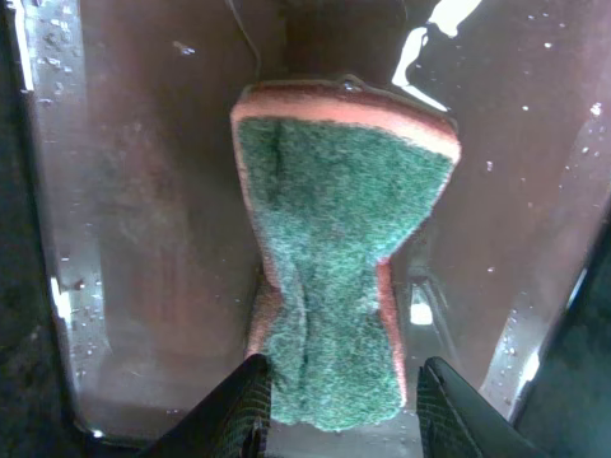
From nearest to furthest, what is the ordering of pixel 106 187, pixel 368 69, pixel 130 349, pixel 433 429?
pixel 433 429 < pixel 368 69 < pixel 106 187 < pixel 130 349

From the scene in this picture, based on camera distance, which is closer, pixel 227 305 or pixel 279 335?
pixel 279 335

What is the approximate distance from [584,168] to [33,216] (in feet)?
0.53

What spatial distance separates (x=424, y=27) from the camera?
3.91 inches

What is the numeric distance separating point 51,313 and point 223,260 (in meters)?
0.06

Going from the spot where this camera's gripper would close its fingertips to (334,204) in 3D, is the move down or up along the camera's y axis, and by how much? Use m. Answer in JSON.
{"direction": "up", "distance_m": 0.040}

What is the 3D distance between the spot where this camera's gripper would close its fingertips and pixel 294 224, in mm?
37

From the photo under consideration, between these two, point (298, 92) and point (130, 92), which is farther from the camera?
point (130, 92)

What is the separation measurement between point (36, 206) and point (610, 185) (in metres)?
0.17

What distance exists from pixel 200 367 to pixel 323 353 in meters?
0.06

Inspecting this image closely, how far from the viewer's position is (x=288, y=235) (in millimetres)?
100

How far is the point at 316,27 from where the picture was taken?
102mm

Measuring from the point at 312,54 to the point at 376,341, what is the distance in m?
0.08

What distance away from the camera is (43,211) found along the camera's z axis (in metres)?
0.13

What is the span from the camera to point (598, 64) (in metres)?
0.10

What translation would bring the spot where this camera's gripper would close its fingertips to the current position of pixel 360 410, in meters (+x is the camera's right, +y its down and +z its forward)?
(0.008, 0.019, 0.024)

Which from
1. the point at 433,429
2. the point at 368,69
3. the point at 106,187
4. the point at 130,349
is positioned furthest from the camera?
the point at 130,349

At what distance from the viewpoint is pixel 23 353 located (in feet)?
0.45

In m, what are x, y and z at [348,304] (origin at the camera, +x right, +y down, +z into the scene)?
(0.011, 0.020, 0.106)

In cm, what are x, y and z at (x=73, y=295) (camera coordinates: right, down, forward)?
(-7.6, 2.2, 14.3)

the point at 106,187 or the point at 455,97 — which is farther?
the point at 106,187

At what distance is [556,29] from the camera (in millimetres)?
96

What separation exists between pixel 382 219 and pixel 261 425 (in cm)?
5.2

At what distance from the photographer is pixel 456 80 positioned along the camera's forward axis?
0.340 feet

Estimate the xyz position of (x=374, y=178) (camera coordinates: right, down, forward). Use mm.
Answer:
(15, -11, 90)

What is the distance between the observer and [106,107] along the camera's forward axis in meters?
0.12

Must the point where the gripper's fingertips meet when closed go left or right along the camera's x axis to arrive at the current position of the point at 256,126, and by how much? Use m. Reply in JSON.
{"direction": "left", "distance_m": 0.019}
